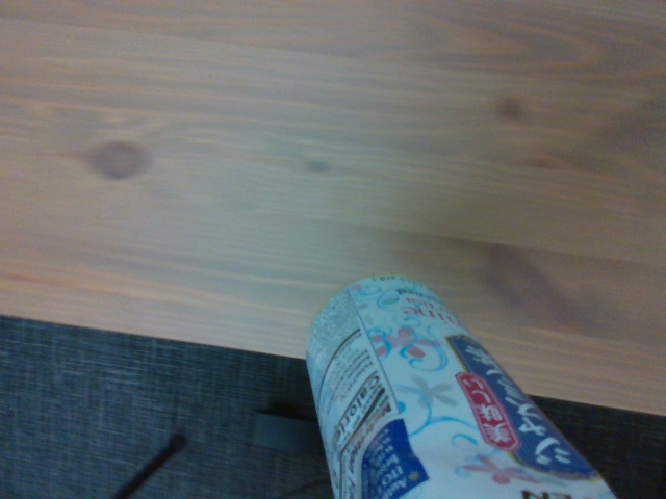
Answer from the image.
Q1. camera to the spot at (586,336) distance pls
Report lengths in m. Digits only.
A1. 0.388

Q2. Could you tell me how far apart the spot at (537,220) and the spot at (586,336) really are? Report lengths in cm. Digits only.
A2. 7.8

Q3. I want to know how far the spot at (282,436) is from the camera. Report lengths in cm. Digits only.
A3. 114.5

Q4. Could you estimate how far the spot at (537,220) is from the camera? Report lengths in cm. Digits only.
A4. 37.9

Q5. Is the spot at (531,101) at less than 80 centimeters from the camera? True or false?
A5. true

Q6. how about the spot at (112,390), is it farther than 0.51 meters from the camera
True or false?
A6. true

